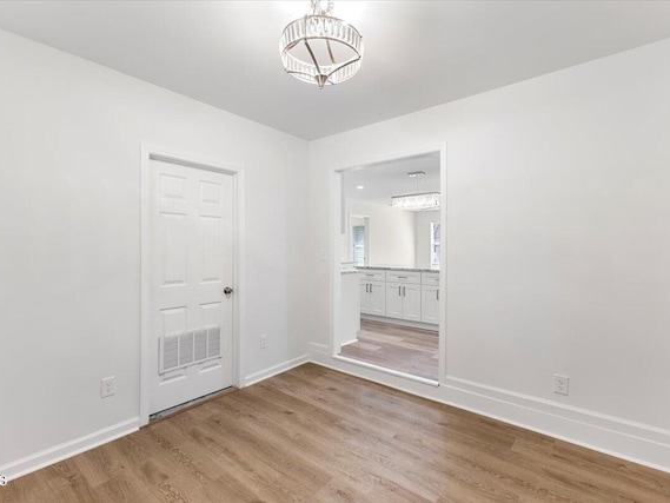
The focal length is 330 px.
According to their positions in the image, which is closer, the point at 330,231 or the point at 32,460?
the point at 32,460

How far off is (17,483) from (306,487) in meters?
1.64

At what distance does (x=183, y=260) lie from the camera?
2.87 meters

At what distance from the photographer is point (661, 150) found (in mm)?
1980

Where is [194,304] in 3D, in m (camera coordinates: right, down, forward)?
(-1.23, 0.47, 2.96)

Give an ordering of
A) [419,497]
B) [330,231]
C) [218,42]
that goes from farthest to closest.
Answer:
[330,231] → [218,42] → [419,497]

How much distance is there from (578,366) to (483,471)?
0.99 metres

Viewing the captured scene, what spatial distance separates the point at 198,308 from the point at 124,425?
98cm

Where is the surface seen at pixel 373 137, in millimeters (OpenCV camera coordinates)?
(401, -1166, 3381)

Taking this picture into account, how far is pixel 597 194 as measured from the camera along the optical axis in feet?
7.17

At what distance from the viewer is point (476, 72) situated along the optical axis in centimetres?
237

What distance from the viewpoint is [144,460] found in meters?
2.13

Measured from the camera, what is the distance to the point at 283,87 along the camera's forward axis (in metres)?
2.64

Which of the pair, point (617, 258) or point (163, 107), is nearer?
point (617, 258)

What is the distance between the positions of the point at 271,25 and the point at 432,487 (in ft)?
9.08

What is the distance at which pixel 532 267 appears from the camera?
2.45 m

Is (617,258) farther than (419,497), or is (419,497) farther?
(617,258)

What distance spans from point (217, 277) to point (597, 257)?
301 centimetres

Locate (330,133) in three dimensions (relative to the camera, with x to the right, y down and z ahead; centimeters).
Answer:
(-5, -131, 370)

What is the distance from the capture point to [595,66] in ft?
7.15

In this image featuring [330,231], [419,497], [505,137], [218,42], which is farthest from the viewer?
[330,231]

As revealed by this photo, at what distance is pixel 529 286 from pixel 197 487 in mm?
2539

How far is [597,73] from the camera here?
2175mm
